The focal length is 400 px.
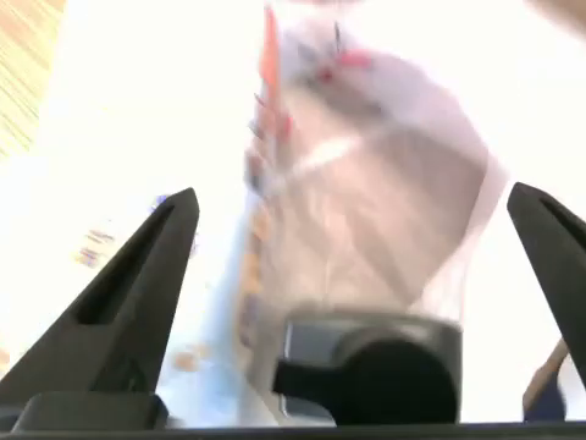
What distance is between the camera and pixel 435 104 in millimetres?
228

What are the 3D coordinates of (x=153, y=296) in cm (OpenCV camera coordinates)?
(-3.0, 1.7, 8.8)

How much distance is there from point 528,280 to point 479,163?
7.3 cm

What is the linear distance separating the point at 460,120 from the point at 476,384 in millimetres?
148

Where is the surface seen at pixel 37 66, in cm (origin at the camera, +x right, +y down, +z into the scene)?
(-16.1, -9.7, 26.0)

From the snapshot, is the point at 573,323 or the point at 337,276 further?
the point at 337,276

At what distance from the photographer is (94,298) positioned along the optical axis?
8.3cm

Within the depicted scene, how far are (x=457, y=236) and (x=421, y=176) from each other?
0.040m

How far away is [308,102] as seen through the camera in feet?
0.801

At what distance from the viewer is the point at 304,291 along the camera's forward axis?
0.719 feet

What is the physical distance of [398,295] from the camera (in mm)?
215

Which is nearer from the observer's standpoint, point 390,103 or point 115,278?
point 115,278

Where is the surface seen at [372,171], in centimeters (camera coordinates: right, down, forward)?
(4.8, -2.9, 23.3)

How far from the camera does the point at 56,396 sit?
0.203ft

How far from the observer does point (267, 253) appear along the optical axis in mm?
225

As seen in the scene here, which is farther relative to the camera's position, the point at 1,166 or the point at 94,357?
the point at 1,166

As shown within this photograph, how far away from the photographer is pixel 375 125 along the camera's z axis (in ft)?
0.783

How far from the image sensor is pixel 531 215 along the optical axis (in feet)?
0.336

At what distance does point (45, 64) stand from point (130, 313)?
25.1cm
